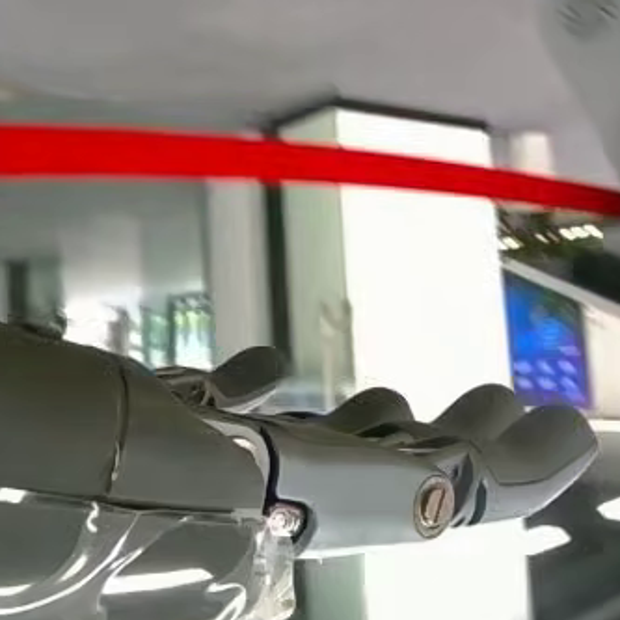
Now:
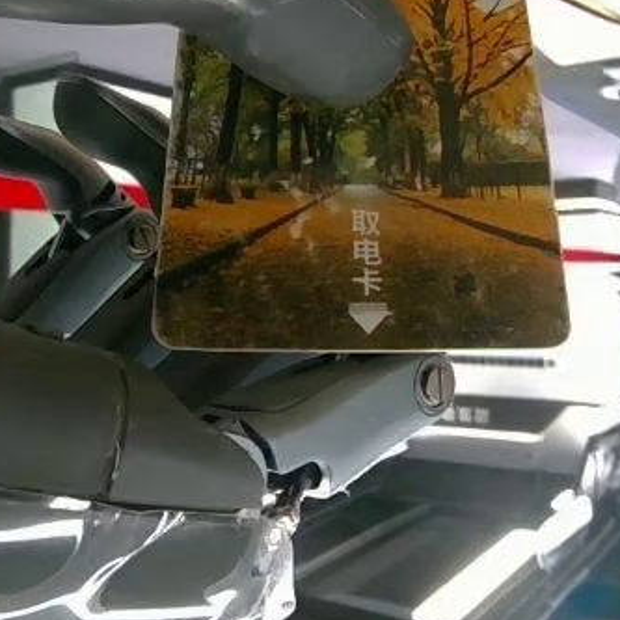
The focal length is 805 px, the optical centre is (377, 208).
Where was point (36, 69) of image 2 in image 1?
[300, 108]
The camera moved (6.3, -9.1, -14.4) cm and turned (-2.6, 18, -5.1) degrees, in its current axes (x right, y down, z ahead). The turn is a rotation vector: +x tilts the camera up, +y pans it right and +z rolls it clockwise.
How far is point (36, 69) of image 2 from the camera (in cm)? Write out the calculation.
In image 1: (300, 108)
Lens distortion: small
Without the rotation = (300, 108) rotated by (2.6, -18, 5.1) degrees = (39, 41)
Disparity in y = 41 - 69 = -28 px
Pixels from centre = 41 - 208 = -167 px
Depth = (focal length * move down - pixels from centre * move ahead) / disparity = (805 * (-9.1) - (-167) * (-14.4)) / (-28) = (-7325.5 - 2404.8) / (-28) = -9730.3 / (-28) = 347.5 cm
